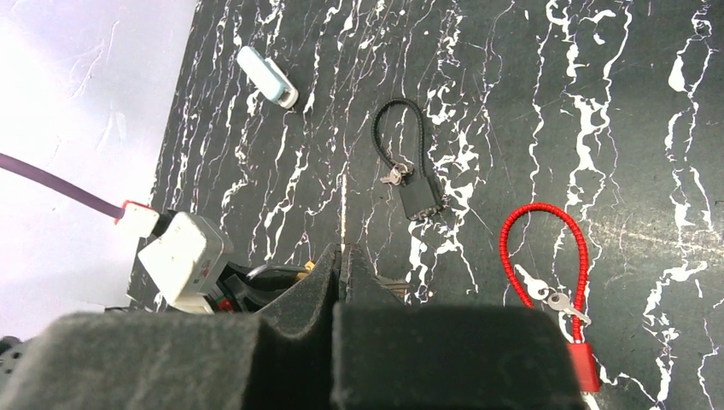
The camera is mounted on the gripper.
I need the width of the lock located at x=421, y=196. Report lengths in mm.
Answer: 36 mm
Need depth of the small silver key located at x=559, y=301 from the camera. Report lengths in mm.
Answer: 275 mm
